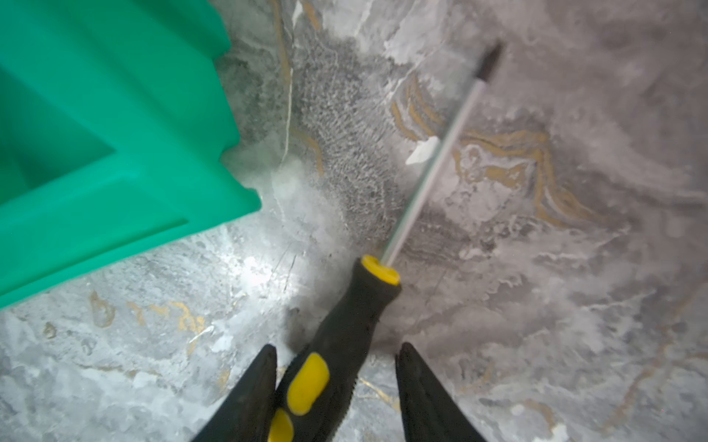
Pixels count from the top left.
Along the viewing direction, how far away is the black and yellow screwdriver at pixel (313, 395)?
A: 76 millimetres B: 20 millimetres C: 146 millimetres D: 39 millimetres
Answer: A
